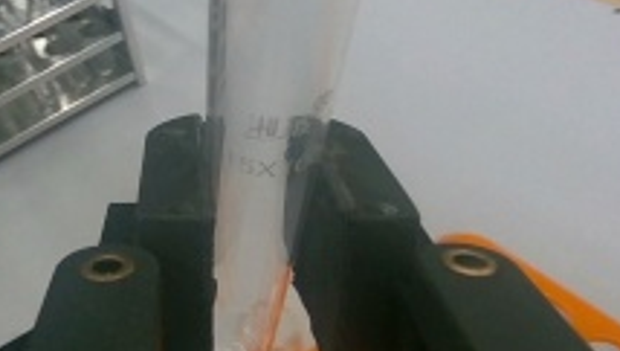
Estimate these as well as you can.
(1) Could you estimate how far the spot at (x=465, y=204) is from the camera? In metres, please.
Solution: approx. 0.318 metres
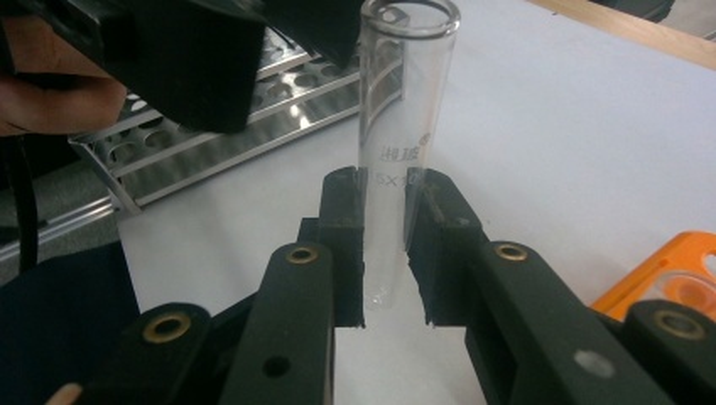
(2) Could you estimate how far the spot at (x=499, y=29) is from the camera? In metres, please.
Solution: approx. 0.407 metres
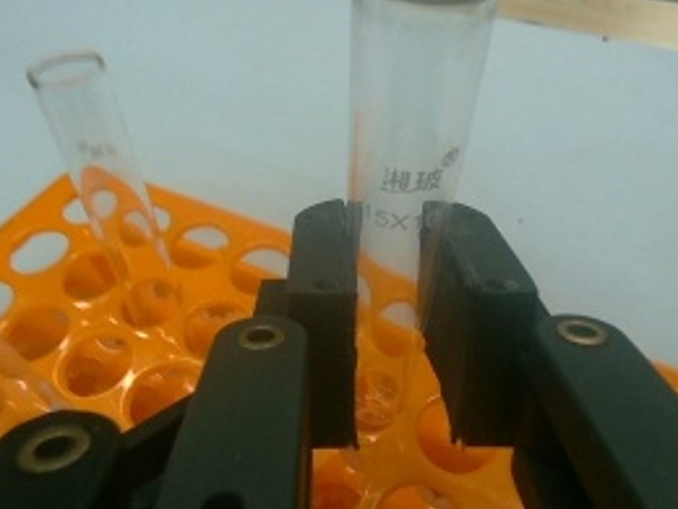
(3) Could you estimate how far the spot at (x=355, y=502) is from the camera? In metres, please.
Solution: approx. 0.123 metres
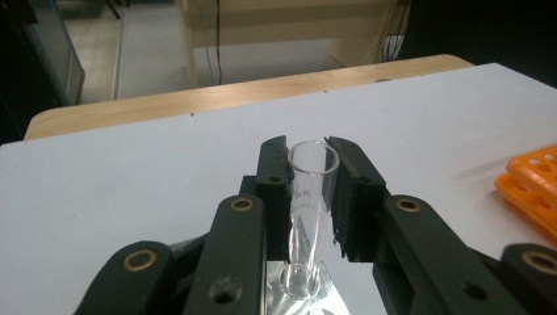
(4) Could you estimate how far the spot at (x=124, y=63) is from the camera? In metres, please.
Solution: approx. 2.070 metres
